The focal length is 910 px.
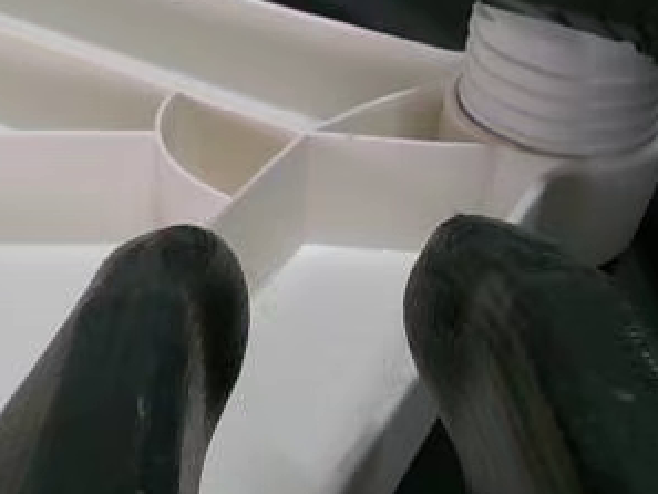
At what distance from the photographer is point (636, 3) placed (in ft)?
0.516

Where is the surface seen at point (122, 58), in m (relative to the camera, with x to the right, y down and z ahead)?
(-0.056, -0.052, 0.239)

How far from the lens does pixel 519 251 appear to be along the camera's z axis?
8.5 cm

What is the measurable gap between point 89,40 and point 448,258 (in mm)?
181

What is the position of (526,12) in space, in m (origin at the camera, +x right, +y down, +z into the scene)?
(0.039, -0.046, 0.179)

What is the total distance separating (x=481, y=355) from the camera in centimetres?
7.7

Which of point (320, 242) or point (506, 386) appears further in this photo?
point (320, 242)

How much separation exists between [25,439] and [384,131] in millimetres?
151

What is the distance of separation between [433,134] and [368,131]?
16 millimetres

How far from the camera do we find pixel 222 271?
91 mm

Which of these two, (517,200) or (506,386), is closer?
(506,386)

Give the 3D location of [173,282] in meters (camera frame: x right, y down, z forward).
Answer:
(-0.014, 0.003, 0.080)

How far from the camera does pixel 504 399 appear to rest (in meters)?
0.072

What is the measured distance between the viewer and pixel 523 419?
6.9 cm

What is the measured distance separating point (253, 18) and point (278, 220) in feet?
0.209

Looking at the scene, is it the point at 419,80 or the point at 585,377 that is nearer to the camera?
the point at 585,377

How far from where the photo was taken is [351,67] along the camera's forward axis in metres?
0.220

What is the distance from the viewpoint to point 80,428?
0.062 meters

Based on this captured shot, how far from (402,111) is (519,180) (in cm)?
3.3

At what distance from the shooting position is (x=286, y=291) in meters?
0.184
